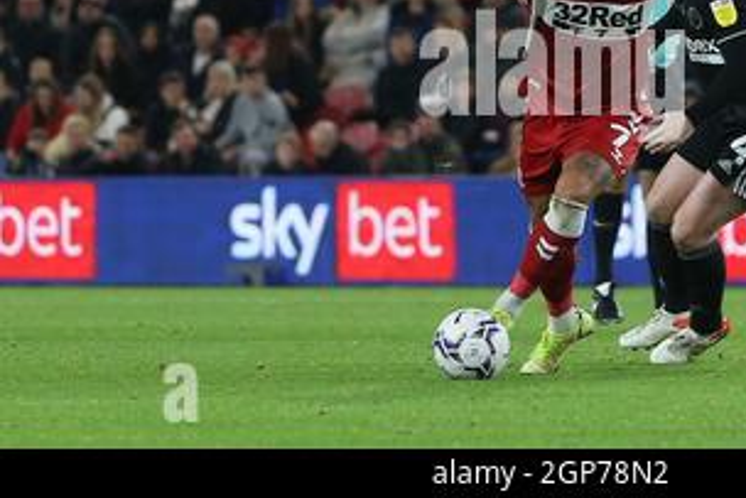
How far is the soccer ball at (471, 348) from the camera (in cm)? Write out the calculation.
Opposite edges: (431, 343), (511, 343)
Physical size ≈ 32.8 cm
Size in the image = 511 − 431 = 80 px
Focal length ≈ 2610 px
Distance = focal length × physical size / size in the image = 2610 × 32.8 / 80 = 1070.1 cm
